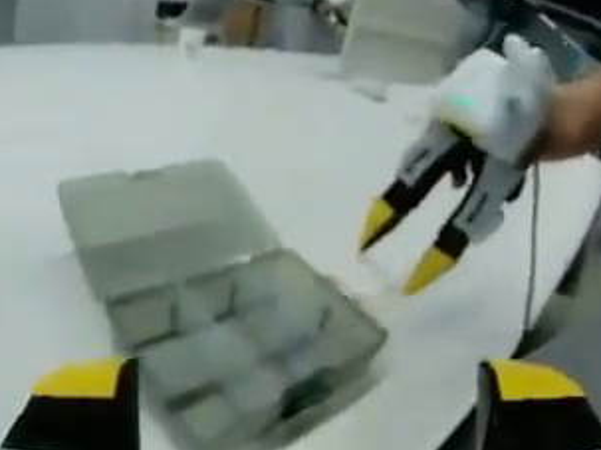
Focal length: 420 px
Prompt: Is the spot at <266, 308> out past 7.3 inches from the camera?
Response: yes

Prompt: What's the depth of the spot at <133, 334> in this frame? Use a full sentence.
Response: The photo places the spot at <133, 334> at a depth of 10.9 inches.

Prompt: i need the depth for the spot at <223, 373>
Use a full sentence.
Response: From where the picture was taken, the spot at <223, 373> is about 11.3 inches away.

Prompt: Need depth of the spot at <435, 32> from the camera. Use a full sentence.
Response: In this image, the depth of the spot at <435, 32> is roughly 58.5 inches.

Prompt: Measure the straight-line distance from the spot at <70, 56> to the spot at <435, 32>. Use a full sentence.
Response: The distance of the spot at <70, 56> from the spot at <435, 32> is about 51.9 inches.

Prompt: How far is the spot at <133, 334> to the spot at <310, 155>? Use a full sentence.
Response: The real-world distance between the spot at <133, 334> and the spot at <310, 155> is approximately 18.1 inches.

